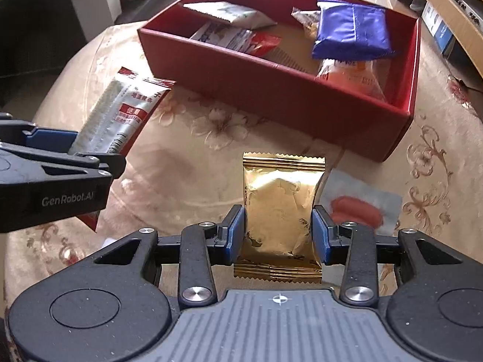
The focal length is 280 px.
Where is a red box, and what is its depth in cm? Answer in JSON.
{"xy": [365, 125], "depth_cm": 21.6}
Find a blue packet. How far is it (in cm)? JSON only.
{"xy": [353, 32], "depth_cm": 23.8}
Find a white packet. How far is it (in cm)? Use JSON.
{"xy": [236, 15], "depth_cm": 27.9}
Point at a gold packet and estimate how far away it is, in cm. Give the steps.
Pixel: (279, 183)
Endpoints: (277, 280), (286, 154)
Span in the image = sqrt((286 - 277)^2 + (280 - 154)^2) = 126 px
Physical span ≈ 6.7 cm
Distance from the camera = focal length * physical span / span in the image = 280 * 6.7 / 126 = 14.9 cm
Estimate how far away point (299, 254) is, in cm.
12.9
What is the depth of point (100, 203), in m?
0.103
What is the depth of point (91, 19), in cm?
44.9
